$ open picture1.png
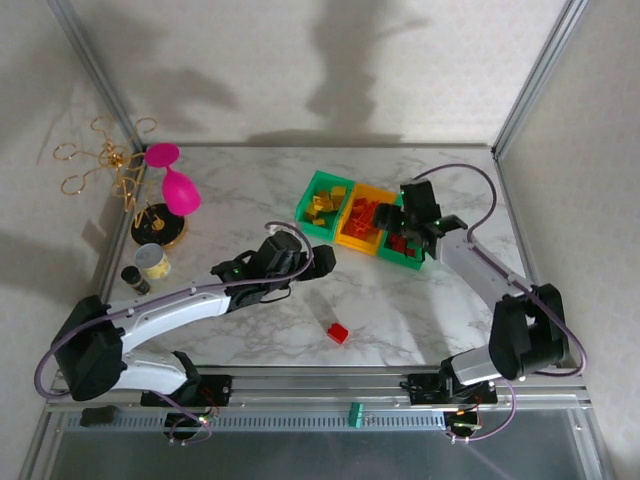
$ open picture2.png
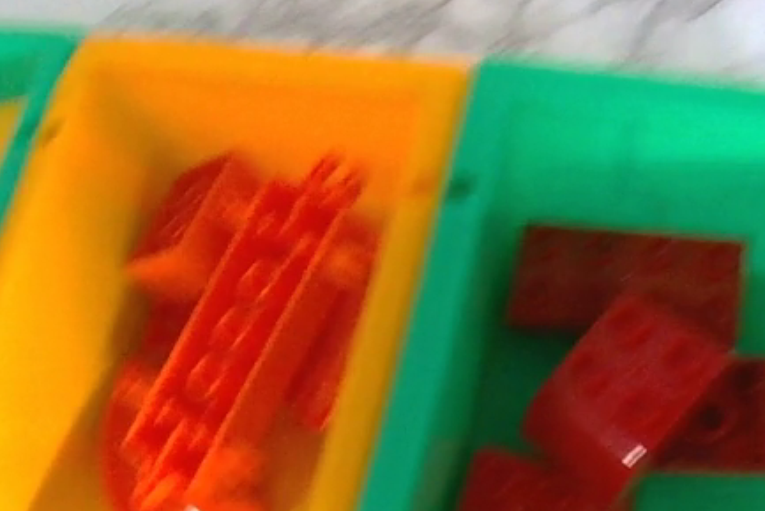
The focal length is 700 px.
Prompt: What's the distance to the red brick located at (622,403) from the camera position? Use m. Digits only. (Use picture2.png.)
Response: 0.176

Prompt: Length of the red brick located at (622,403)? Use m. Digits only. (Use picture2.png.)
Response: 0.050

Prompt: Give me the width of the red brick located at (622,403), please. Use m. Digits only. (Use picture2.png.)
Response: 0.033

